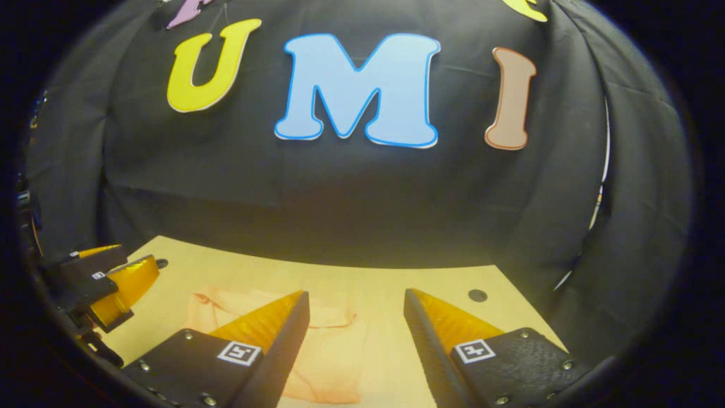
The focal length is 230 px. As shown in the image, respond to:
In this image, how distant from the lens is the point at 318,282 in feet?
1.59

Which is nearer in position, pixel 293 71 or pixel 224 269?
pixel 293 71

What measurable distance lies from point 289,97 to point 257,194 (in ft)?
0.84

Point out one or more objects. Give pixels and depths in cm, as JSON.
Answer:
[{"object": "shirt", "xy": [319, 363], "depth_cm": 26.9}]

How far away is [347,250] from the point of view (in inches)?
21.49

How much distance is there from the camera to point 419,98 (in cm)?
41.2

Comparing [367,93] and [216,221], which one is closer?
[367,93]

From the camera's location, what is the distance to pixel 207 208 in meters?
0.49

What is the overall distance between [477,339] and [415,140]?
0.43 meters

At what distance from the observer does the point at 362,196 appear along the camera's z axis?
0.49m

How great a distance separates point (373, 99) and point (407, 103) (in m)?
0.07

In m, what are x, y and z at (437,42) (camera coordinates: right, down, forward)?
(0.174, -0.413, 0.362)

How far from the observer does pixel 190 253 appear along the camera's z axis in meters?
0.48

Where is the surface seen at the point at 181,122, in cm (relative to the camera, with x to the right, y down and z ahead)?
(-47.2, -24.0, 41.0)

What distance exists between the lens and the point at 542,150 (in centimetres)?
45.6

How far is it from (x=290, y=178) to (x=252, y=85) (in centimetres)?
27.0

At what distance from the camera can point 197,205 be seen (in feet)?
1.59
